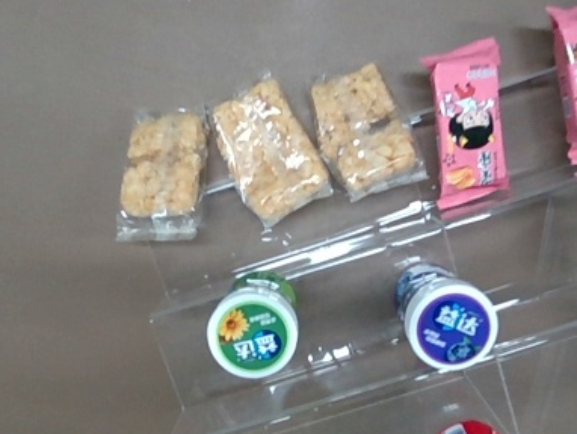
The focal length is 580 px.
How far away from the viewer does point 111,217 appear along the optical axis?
0.523m

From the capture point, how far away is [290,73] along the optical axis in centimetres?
50.8

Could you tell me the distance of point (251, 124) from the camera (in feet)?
1.585

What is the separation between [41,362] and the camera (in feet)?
1.753

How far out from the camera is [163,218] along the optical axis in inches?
18.39

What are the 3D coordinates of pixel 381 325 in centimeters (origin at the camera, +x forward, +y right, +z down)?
(52.1, 8.4, 9.9)

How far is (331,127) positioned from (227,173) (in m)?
0.100

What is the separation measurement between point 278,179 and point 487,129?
0.540 feet

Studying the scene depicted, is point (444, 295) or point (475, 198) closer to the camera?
point (444, 295)

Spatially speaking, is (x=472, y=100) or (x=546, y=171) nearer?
(x=472, y=100)

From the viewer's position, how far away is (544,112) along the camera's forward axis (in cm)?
50.2

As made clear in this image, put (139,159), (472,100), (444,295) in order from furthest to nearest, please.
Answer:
(139,159) → (472,100) → (444,295)

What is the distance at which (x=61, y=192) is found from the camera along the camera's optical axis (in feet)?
1.713

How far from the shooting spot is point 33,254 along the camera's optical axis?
52.7cm

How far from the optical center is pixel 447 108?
440 millimetres

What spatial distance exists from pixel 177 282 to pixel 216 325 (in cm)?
18.0

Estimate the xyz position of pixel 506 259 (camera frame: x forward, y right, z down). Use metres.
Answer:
(0.513, 0.195, 0.038)

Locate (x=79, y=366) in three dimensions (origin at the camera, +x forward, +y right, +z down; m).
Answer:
(0.534, -0.193, 0.138)

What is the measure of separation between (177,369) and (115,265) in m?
0.111

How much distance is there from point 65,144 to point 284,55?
0.678 feet

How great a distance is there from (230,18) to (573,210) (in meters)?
0.342

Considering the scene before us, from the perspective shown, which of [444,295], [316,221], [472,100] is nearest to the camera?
[444,295]

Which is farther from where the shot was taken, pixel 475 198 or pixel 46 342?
pixel 46 342
